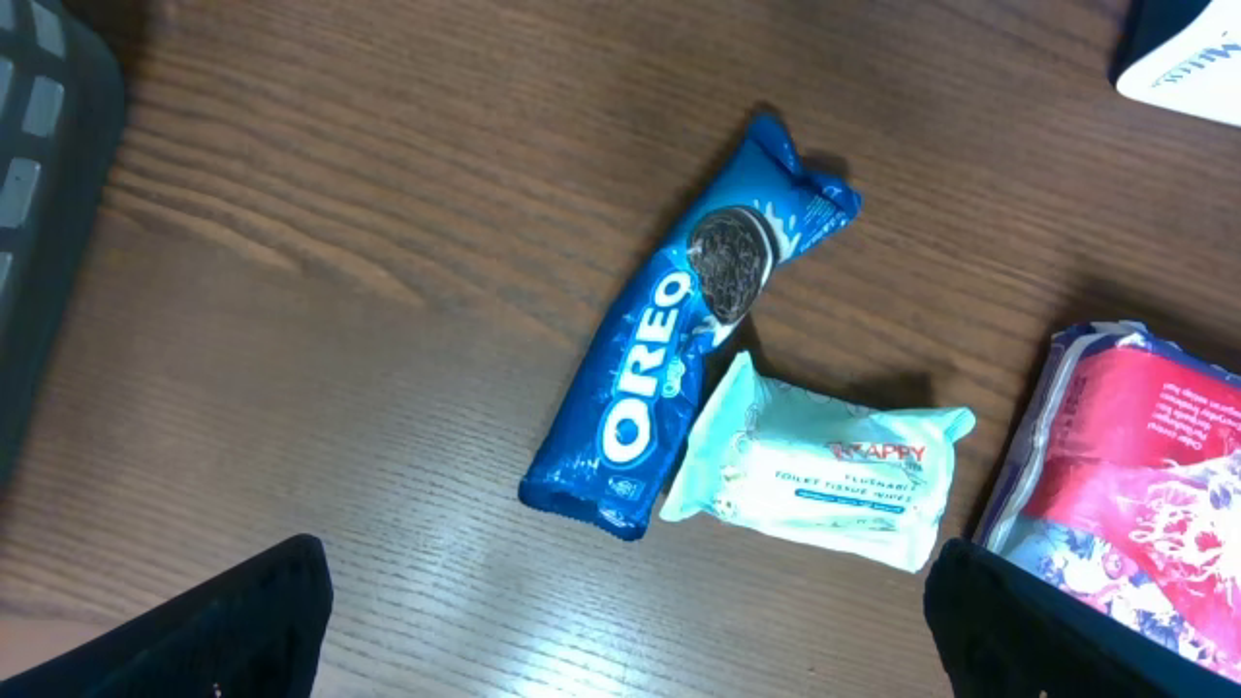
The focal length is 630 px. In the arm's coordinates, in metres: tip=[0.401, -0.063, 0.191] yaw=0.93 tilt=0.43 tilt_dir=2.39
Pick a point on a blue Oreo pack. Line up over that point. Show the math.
Blue Oreo pack: pixel (772, 206)
Going straight down, the gripper lands at: (605, 416)
Offset right in the image ≈ 0.069 m
Offset up in the image ≈ 0.089 m
Image right, in the arm's axes = (cos(yaw), sin(yaw)) = (cos(0.93), sin(0.93)) = (0.598, 0.802)
Image up, in the arm's axes = (-sin(yaw), cos(yaw)) = (-0.802, 0.598)
Move = offset right × image right + offset up × image up = 0.069 × (0.598, 0.802) + 0.089 × (-0.802, 0.598) = (-0.030, 0.109) m
Goal = tip + move = (0.401, -0.063) + (-0.030, 0.109) = (0.371, 0.046) m
Length of the move = √((-0.030)² + 0.109²) = 0.113 m
Already lined up (within 0.02 m)? 0.113 ≥ 0.02, so no
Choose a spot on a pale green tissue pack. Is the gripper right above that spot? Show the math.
Pale green tissue pack: pixel (811, 468)
Going straight down, the gripper lands at: (605, 416)
Offset right in the image ≈ 0.086 m
Offset up in the image ≈ -0.020 m
Image right, in the arm's axes = (cos(yaw), sin(yaw)) = (cos(0.93), sin(0.93)) = (0.598, 0.802)
Image up, in the arm's axes = (-sin(yaw), cos(yaw)) = (-0.802, 0.598)
Move = offset right × image right + offset up × image up = 0.086 × (0.598, 0.802) + (-0.020) × (-0.802, 0.598) = (0.067, 0.057) m
Goal = tip + move = (0.401, -0.063) + (0.067, 0.057) = (0.468, -0.006) m
Length of the move = √(0.067² + 0.057²) = 0.088 m
Lined up (within 0.02 m)? 0.088 ≥ 0.02, so no
